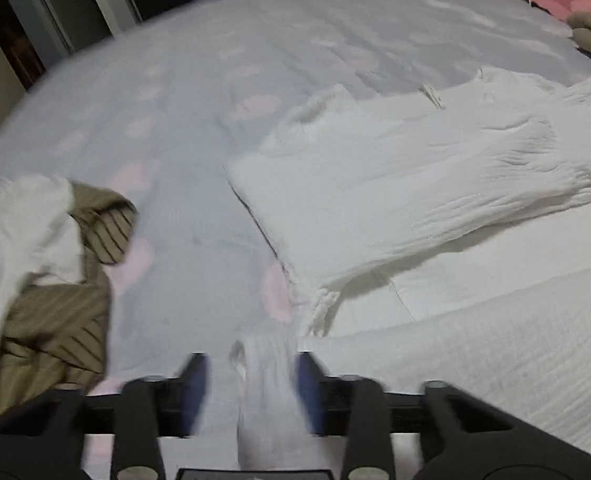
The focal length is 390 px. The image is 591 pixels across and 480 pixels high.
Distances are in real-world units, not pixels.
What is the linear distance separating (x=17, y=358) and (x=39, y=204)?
0.678 feet

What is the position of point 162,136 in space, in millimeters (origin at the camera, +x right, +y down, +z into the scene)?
(-176, -143, 498)

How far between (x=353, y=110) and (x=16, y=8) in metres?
3.561

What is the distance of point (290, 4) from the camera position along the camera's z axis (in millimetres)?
914

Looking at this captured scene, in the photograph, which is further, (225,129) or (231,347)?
(225,129)

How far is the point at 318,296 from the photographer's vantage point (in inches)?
9.75

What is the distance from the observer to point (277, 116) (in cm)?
46.2

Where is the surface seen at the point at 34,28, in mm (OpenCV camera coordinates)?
(-2151, -1884, 2460)

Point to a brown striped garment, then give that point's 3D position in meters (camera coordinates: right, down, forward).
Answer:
[58, 317], at (-0.180, 0.058, 0.257)

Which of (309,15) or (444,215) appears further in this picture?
(309,15)

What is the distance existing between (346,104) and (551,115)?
0.238 m

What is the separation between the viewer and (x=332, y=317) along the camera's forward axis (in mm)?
249

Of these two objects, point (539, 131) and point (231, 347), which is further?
point (539, 131)

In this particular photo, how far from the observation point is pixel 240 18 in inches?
35.67

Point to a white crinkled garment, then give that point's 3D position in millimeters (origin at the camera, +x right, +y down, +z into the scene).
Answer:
(437,191), at (106, -37, 278)

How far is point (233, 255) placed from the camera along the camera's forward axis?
316 millimetres

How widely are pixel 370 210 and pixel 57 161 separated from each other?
53.0 centimetres

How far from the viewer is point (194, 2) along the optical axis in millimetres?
1943

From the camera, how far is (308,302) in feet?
0.811
